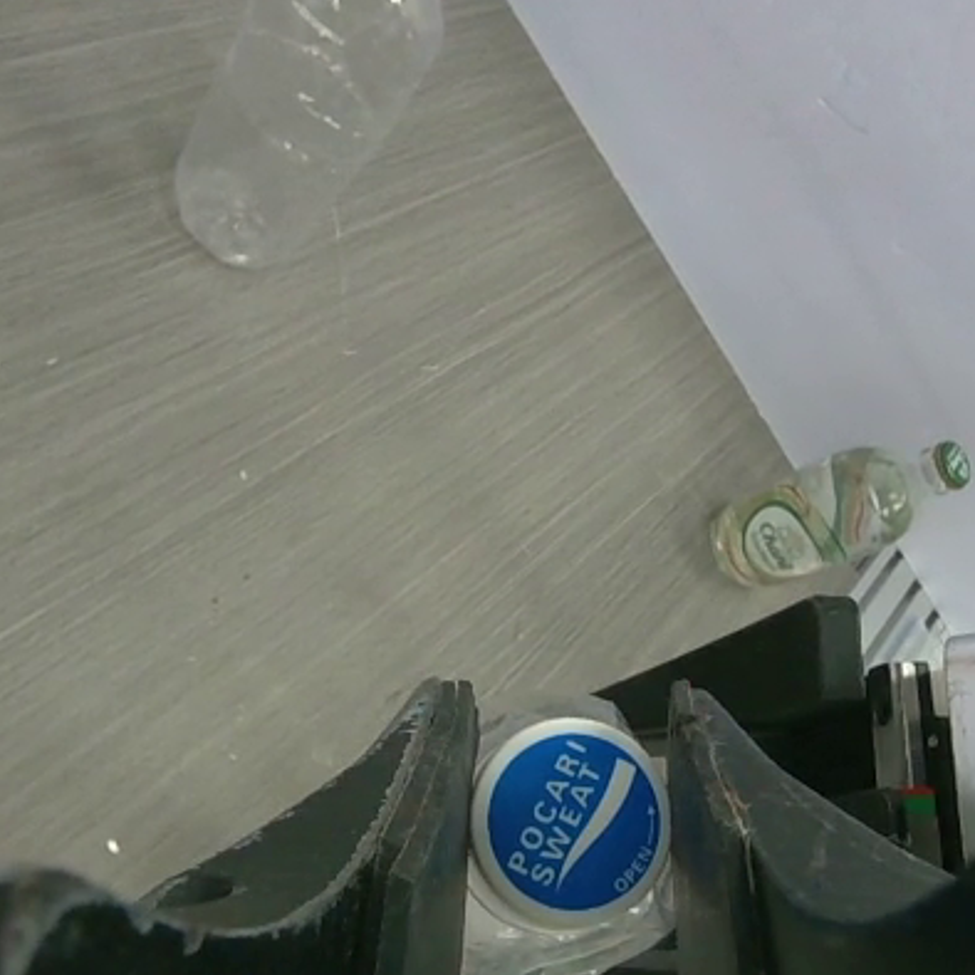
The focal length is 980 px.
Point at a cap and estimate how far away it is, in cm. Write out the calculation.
Pixel: (570, 798)
Opposite edges: (571, 718), (571, 926)
Size in pixels = 926 − 718 = 208 px
Actual size ≈ 2.7 cm
Distance = focal length × actual size / size in pixels = 980 × 2.7 / 208 = 12.7 cm
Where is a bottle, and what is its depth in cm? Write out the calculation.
Pixel: (322, 68)
Opposite edges: (220, 70), (375, 147)
Size in pixels = √((375 − 220)² + (147 − 70)²) = 173 px
Actual size ≈ 6.8 cm
Distance = focal length × actual size / size in pixels = 980 × 6.8 / 173 = 38.5 cm
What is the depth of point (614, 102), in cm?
68.4
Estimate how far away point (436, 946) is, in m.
0.094
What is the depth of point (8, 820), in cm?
36.0
